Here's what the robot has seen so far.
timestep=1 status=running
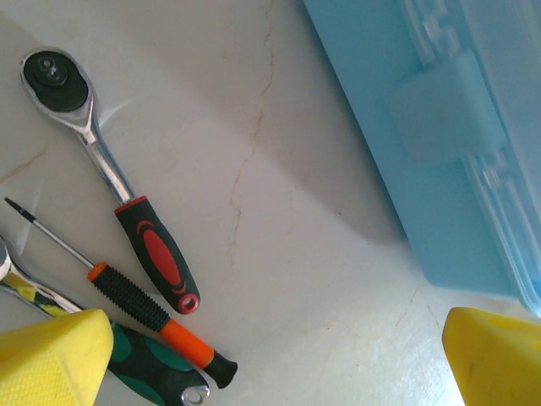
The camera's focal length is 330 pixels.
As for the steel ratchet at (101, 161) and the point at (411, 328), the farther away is the point at (411, 328).
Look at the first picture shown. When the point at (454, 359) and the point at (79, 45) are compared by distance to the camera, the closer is the point at (454, 359).
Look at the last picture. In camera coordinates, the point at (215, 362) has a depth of 18.2 centimeters.
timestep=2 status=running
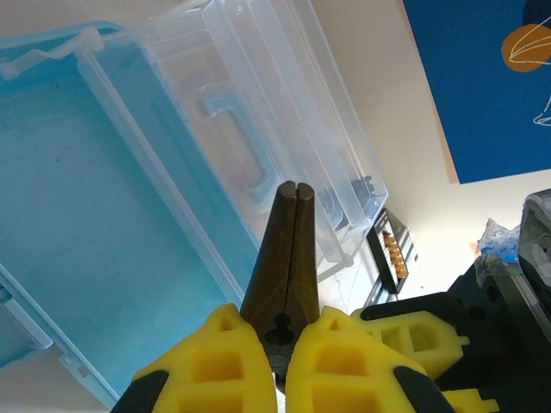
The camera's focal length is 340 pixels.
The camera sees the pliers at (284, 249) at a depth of 7.8 centimeters.
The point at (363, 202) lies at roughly 33.9 centimeters from the camera.
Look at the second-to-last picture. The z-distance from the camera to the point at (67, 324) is 8.2 centimeters.
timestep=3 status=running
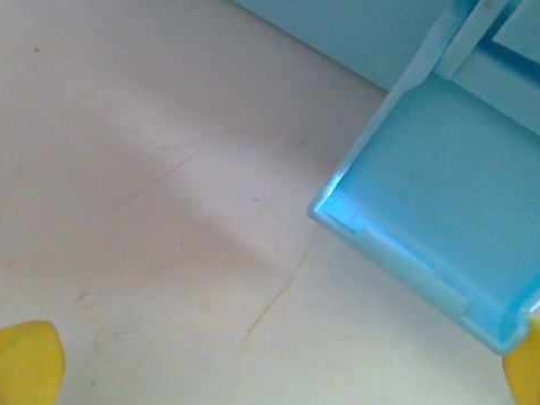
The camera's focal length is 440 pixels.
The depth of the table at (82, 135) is 12.5 centimeters.
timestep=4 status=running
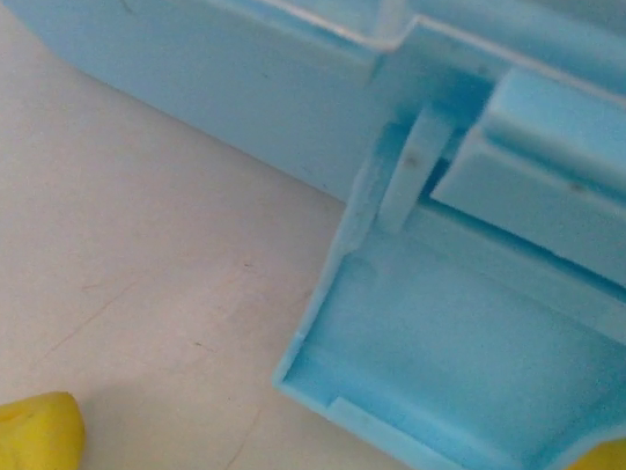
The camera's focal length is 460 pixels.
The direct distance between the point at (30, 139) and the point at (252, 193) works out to 5.9 centimeters.
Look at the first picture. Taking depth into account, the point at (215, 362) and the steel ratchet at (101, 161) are 12.3 centimeters apart.
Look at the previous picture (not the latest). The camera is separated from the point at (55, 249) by 11.9 centimeters.
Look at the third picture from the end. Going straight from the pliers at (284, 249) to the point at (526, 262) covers 10.6 centimeters.
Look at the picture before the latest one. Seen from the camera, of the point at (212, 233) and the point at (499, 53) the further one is the point at (212, 233).
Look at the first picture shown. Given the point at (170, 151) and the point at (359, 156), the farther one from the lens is the point at (359, 156).
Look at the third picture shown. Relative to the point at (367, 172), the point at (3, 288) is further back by 2.3 centimeters.
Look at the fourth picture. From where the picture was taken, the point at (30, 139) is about 11.2 centimeters away.
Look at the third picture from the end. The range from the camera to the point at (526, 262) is 12.8 centimeters.
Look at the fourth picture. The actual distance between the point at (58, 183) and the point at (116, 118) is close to 2.1 centimeters.
